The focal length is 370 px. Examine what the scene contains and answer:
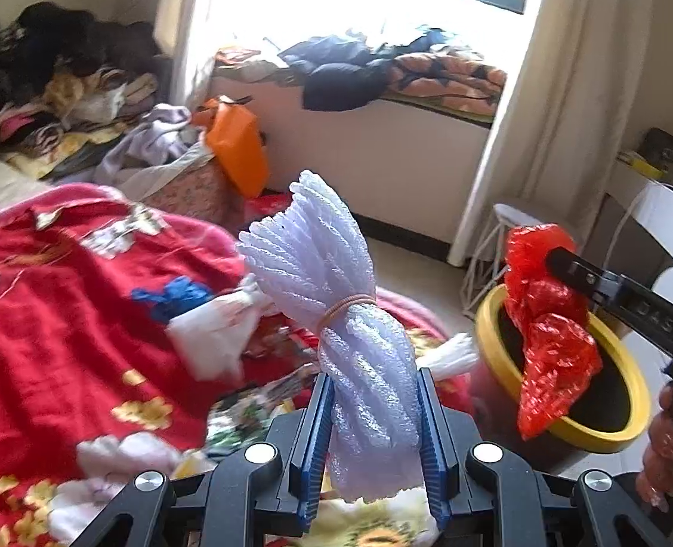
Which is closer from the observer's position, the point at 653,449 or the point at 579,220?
the point at 653,449

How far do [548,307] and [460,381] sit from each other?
199mm

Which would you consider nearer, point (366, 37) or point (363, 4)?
point (366, 37)

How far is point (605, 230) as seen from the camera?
1193 millimetres

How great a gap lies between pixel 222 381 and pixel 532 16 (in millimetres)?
1348

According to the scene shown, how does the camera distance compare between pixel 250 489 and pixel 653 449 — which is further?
pixel 653 449

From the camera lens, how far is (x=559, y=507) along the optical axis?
0.055 meters

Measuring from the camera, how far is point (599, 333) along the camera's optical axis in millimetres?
440

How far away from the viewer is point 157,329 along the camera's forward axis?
32.8 cm

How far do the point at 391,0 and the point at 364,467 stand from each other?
2.398 metres

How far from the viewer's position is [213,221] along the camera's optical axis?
153.5cm

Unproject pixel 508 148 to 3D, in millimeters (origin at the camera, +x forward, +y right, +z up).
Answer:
(1146, 593, 452)

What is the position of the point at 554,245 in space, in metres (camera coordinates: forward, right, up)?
(0.209, 0.141, 0.021)

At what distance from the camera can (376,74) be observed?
1.329 meters

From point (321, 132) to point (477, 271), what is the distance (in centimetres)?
90.7

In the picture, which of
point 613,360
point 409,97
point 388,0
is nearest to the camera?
point 613,360

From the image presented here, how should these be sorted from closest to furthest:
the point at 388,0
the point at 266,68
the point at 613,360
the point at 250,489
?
the point at 250,489 → the point at 613,360 → the point at 266,68 → the point at 388,0

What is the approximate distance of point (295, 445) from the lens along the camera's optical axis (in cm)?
8.2

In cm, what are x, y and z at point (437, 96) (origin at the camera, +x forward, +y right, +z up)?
(132.5, 38.9, 72.0)

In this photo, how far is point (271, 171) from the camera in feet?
5.780

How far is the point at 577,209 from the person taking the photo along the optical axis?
121.8 cm

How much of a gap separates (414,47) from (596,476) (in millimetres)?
1675

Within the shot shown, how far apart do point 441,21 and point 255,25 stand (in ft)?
3.602
